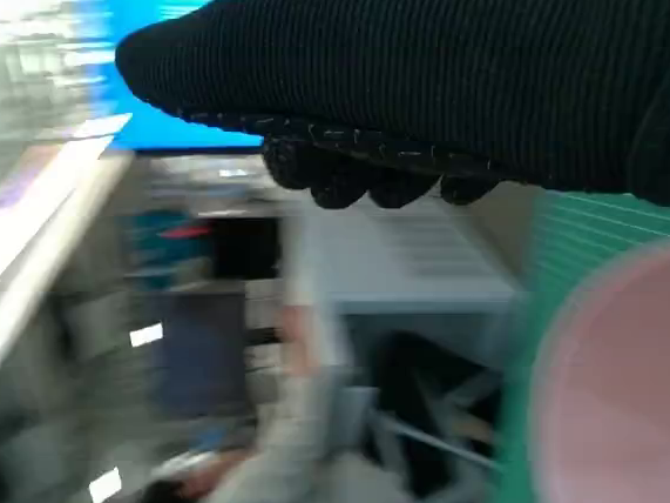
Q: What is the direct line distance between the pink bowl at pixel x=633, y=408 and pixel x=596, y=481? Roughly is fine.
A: The distance separating the pink bowl at pixel x=633, y=408 and pixel x=596, y=481 is roughly 4 centimetres.
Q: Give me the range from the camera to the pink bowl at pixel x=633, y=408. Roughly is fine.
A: From the viewpoint of this photo, the pink bowl at pixel x=633, y=408 is 20 centimetres away.
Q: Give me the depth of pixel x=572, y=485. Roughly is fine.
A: Pixel x=572, y=485 lies at roughly 21 centimetres from the camera.
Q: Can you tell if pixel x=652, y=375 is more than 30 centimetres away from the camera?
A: no
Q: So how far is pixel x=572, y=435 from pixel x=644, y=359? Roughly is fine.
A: The distance separating pixel x=572, y=435 and pixel x=644, y=359 is roughly 5 centimetres.
